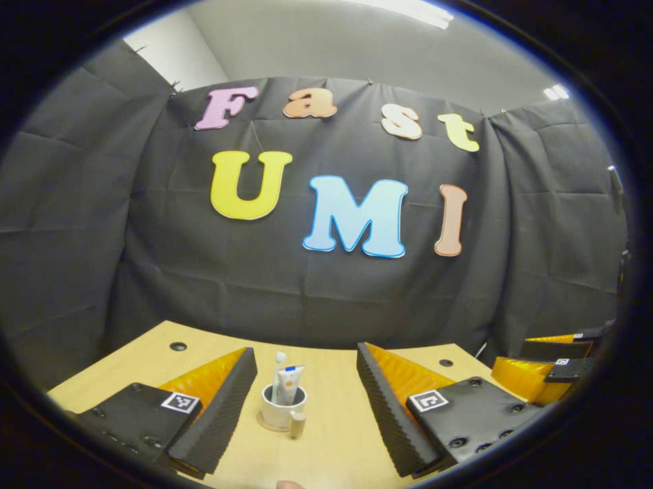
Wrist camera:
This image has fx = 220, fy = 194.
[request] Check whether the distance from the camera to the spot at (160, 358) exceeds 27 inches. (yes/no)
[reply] No
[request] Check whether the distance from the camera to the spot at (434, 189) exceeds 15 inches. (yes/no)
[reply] Yes
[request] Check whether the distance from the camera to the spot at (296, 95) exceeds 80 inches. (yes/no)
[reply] No
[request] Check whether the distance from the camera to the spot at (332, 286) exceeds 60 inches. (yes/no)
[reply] No
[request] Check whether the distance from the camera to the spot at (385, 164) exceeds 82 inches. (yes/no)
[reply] No
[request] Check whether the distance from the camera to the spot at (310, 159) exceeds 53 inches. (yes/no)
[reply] No
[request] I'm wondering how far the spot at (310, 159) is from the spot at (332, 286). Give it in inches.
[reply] 23.3 inches
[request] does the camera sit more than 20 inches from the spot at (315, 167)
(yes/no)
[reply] Yes
